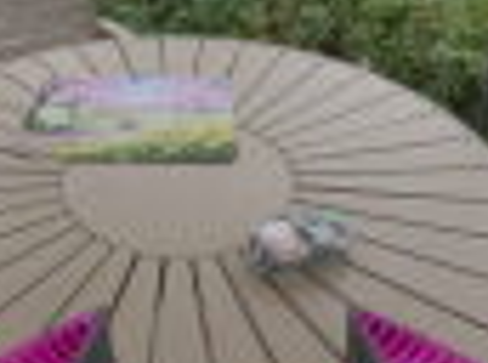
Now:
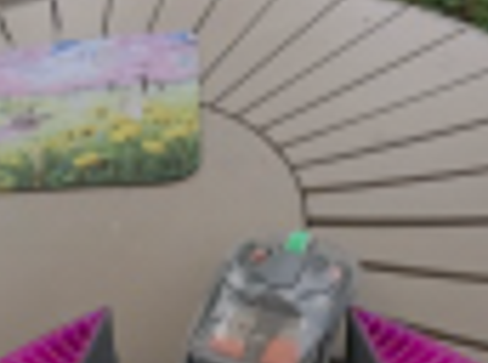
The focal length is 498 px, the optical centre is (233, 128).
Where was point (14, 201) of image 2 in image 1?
[133, 168]
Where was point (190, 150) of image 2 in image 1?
[232, 150]
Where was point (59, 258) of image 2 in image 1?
[168, 196]
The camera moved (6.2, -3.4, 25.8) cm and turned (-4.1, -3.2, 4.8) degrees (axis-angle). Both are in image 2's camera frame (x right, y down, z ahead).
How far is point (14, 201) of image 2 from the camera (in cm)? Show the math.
In image 1: (133, 168)
Lens distortion: too large to triangulate
Depth: about 29.4 cm
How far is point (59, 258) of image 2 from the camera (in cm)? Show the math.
In image 1: (168, 196)
Lens distortion: too large to triangulate
Depth: about 25.6 cm
